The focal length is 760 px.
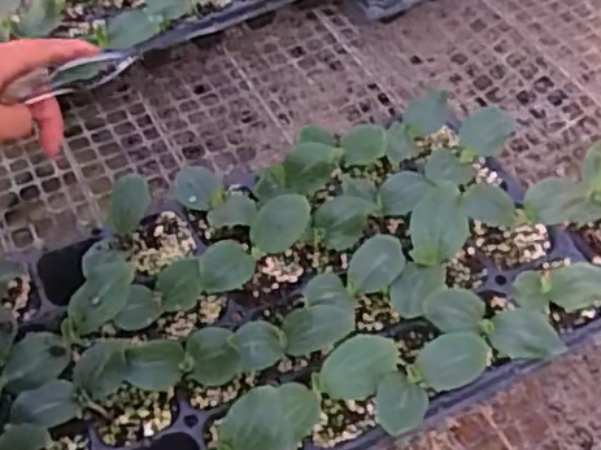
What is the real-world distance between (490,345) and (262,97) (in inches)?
13.52

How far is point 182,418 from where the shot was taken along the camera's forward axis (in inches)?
19.00

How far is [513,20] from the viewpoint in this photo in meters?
0.826

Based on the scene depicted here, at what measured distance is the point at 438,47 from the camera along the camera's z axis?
0.819 metres

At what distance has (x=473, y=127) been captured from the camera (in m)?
0.614

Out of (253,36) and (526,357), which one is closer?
(526,357)

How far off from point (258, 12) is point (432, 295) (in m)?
0.389

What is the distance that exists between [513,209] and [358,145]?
12.8cm

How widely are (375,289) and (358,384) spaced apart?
74mm

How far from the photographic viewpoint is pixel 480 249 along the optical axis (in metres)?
0.566

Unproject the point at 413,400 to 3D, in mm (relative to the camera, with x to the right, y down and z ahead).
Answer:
(70, 109, 467)

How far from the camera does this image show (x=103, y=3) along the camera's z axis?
736 mm

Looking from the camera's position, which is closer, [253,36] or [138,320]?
[138,320]

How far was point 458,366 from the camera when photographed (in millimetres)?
483

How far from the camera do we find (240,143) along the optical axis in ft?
2.283

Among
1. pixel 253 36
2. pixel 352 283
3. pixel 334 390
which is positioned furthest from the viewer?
pixel 253 36

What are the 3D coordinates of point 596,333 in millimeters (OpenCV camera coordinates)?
(203, 75, 523)

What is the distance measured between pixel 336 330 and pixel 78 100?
38.1cm

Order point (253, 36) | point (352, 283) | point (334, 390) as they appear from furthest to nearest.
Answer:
point (253, 36) > point (352, 283) > point (334, 390)

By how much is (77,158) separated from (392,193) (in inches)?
11.65

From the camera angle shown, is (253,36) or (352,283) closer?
(352,283)

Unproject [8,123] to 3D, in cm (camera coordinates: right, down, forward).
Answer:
(-17.7, -6.1, 45.4)

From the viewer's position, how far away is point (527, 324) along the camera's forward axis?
0.501 meters
